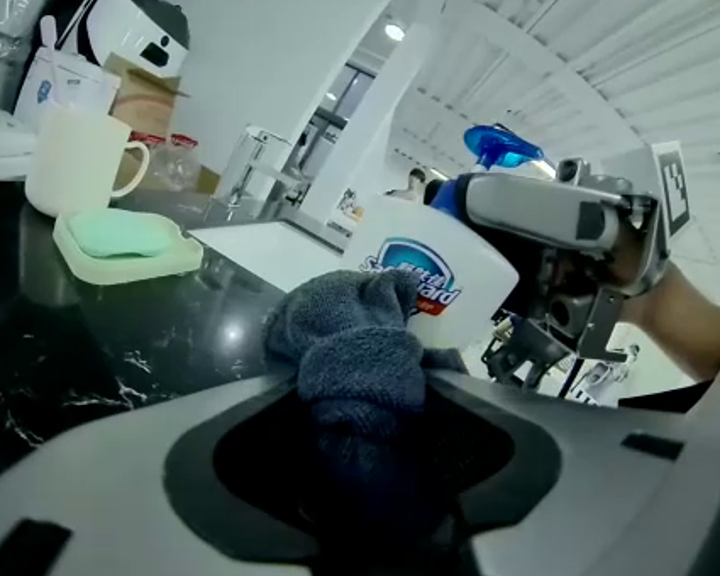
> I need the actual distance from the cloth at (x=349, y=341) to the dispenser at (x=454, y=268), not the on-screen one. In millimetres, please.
approx. 57 mm
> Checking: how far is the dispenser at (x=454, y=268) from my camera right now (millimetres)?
approx. 110 mm
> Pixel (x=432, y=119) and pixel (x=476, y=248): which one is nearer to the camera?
pixel (x=476, y=248)
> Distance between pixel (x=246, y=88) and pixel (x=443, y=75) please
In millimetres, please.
approx. 2557 mm
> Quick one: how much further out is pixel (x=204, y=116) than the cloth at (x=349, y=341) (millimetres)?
approx. 886 mm
